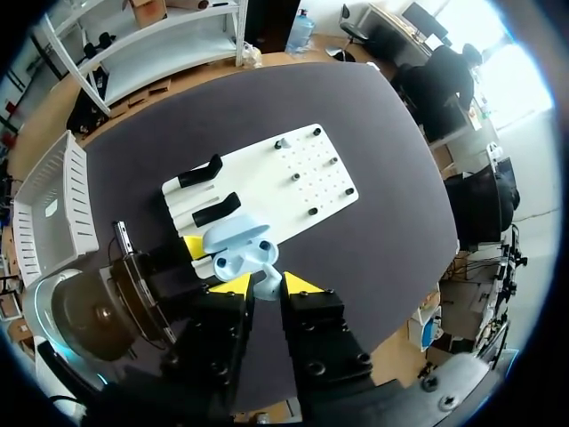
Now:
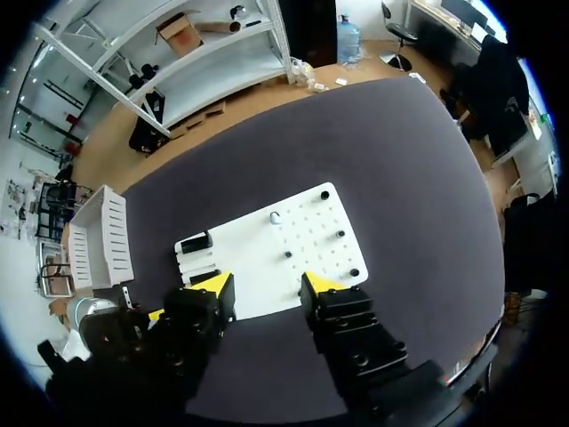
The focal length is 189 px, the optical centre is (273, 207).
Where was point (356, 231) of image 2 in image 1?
[344, 162]
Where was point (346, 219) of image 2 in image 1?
[335, 151]
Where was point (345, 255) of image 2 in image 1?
[339, 179]
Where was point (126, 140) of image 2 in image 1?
[63, 122]
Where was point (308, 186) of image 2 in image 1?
[300, 125]
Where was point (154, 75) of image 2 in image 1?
[109, 44]
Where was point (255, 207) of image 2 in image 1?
[255, 140]
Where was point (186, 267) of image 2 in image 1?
[178, 209]
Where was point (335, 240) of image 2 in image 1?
[330, 166]
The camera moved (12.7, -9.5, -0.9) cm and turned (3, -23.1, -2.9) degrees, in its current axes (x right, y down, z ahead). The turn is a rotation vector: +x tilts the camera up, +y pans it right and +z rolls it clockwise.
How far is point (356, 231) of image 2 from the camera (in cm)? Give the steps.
Same point in image 1: (344, 162)
Lens distortion: too large to triangulate
Depth by eye ≈ 26.2 cm
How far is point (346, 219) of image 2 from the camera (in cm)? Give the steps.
Same point in image 1: (335, 151)
Lens distortion: small
Without the rotation = (335, 151) rotated by (-3, 23.1, 2.9) degrees = (440, 155)
Disparity in x = 440 - 346 = 94 px
Pixels from centre = 440 - 273 = 167 px
Depth = (focal length · move right - pixels from centre · move ahead) / disparity = (189 · 12.7 - 167 · (-0.9)) / 94 = (2400.3 - (-150.3)) / 94 = 2550.6 / 94 = 27.1 cm
